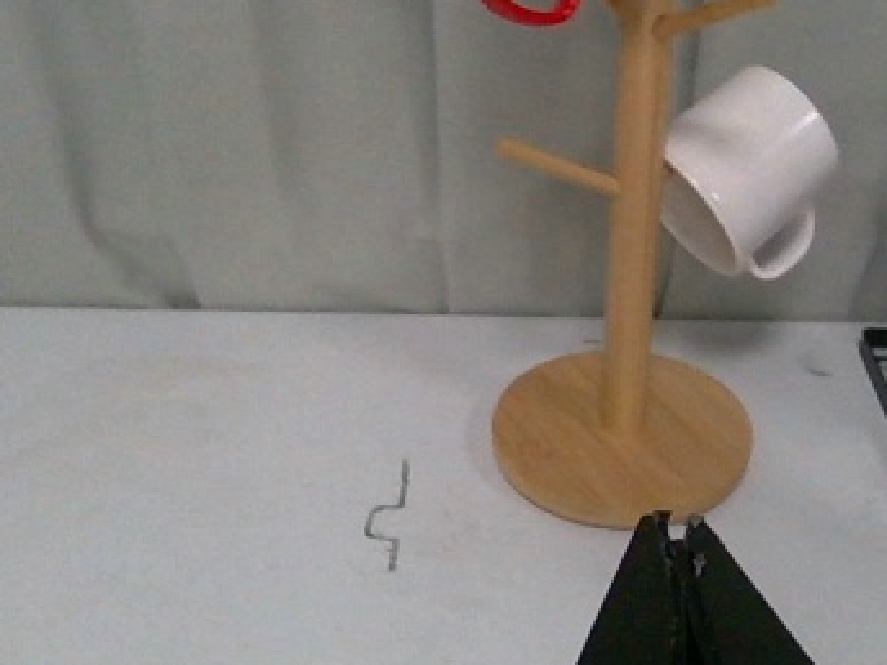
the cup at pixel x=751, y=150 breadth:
7 cm.
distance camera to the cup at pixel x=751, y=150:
43 cm.
